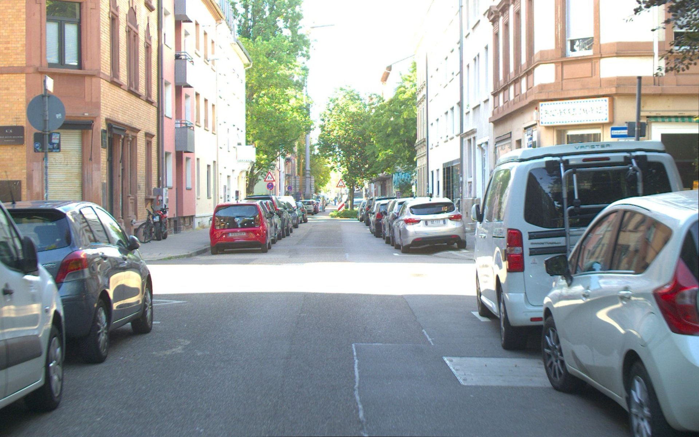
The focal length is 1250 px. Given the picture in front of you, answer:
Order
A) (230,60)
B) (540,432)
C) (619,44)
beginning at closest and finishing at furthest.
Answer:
(540,432) → (619,44) → (230,60)

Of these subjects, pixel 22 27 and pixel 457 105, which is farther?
pixel 457 105

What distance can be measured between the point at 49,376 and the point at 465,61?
5007 cm

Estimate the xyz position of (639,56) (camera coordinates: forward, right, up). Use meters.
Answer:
(31.10, 7.29, 3.90)

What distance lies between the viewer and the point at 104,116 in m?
33.9

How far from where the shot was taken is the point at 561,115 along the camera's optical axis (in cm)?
3257

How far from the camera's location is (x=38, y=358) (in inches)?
314

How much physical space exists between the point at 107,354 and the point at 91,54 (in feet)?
77.8

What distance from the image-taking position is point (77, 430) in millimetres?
8106

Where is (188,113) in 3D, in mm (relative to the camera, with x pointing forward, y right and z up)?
(52371, -6658, 4202)

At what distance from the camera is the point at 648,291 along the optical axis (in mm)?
7141

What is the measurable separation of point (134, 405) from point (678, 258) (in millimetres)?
4215

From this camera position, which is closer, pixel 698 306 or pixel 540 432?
pixel 698 306

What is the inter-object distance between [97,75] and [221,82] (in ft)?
97.7

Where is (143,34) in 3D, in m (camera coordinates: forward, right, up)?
(39.84, -6.49, 5.69)

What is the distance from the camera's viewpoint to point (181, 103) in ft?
162

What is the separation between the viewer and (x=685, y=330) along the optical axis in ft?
21.0

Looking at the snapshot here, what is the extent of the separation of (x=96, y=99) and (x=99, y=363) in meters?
23.1

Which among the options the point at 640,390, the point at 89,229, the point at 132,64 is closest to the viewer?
the point at 640,390

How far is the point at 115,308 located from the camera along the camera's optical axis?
38.5 feet

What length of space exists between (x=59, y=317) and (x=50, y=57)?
82.8ft

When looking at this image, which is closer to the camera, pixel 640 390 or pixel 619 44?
pixel 640 390

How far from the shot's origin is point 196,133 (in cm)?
5026
